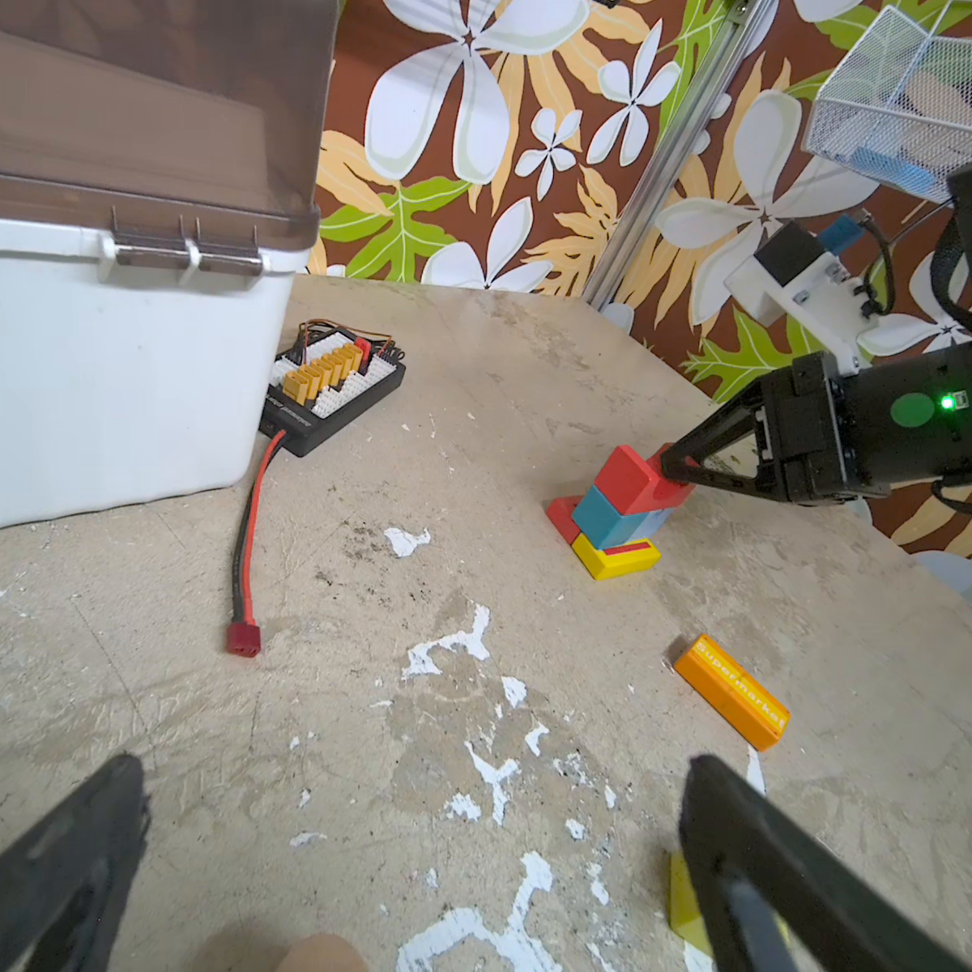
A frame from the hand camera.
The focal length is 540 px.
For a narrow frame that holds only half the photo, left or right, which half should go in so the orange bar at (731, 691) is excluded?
left
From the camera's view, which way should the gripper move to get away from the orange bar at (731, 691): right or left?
left
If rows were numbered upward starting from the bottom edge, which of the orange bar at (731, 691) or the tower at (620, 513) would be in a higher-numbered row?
the tower
